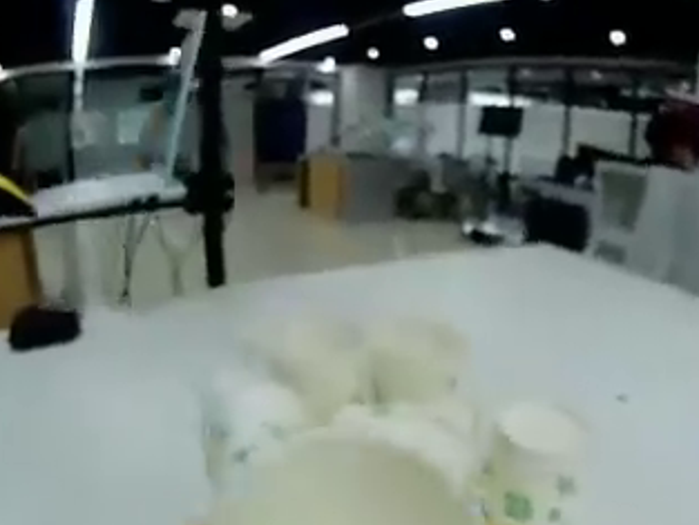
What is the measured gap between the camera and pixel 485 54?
204.42 inches

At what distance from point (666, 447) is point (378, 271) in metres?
0.550

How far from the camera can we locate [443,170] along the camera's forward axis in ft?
17.641

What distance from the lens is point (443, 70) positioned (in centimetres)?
541.0

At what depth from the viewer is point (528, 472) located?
0.694ft

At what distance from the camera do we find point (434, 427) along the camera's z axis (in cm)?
22.8

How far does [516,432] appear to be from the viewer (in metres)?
0.223

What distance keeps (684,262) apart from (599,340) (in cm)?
50.8

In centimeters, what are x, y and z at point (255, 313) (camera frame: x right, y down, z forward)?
(-12.0, 6.4, 59.6)

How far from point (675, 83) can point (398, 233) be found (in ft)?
11.640

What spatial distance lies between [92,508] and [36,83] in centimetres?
637.5

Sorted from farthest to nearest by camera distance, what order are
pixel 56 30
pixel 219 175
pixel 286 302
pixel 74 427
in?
pixel 56 30, pixel 219 175, pixel 286 302, pixel 74 427

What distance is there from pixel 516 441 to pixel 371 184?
5.140 m

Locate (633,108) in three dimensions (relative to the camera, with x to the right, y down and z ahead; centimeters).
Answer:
(313.0, -183.0, 444.7)

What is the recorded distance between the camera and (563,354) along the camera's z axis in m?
0.513

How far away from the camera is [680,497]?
26.5 centimetres

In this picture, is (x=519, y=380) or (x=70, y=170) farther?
(x=70, y=170)

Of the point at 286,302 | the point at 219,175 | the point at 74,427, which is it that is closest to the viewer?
the point at 74,427

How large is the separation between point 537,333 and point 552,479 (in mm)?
387

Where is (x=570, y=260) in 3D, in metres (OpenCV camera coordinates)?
(0.507, -0.017, 1.012)

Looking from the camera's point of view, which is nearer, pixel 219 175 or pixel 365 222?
pixel 219 175

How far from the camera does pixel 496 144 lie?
17.101 ft

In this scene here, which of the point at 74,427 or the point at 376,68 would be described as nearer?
the point at 74,427
